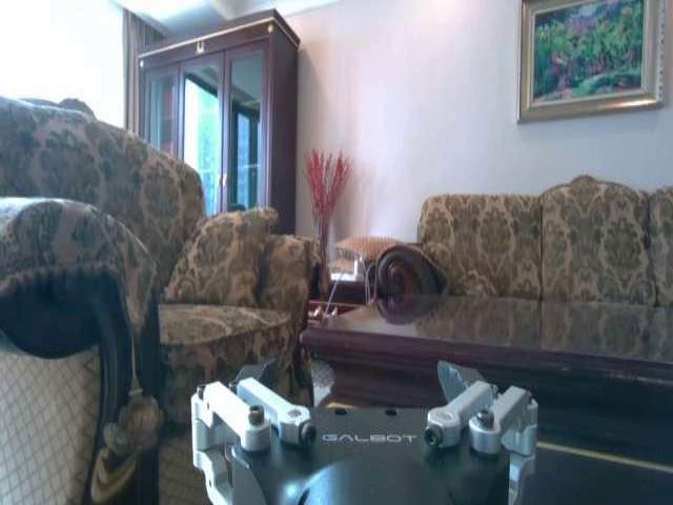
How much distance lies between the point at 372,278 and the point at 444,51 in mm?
1595

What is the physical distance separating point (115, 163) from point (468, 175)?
2198mm

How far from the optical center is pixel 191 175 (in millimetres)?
1681

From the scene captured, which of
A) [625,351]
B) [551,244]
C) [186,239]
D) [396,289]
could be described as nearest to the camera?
[625,351]

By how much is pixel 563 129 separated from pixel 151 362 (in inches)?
102.87

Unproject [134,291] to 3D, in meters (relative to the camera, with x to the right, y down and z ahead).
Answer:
(-0.421, 0.058, 0.696)

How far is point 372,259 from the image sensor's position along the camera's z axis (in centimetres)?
218.0

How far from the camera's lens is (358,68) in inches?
113.83

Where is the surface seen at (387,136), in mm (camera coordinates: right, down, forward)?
(390, -722, 2778)

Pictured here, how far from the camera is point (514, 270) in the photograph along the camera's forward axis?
2.06 metres

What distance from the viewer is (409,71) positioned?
2724 mm

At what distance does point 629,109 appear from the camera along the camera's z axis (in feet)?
7.07

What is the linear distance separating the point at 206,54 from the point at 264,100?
72.5 centimetres

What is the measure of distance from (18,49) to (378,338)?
11.604 ft

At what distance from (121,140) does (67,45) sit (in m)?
2.36

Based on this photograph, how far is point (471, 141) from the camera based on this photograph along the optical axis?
252.5 centimetres

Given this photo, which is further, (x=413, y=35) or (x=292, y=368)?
(x=413, y=35)

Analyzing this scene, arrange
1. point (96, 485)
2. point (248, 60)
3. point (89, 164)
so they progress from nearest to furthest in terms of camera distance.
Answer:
point (96, 485) < point (89, 164) < point (248, 60)

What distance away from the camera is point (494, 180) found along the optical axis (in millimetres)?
2456

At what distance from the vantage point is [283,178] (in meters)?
2.89

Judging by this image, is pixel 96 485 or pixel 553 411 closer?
pixel 553 411

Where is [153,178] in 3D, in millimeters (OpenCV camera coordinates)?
(-801, -245, 1462)

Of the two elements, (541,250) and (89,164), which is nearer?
(89,164)
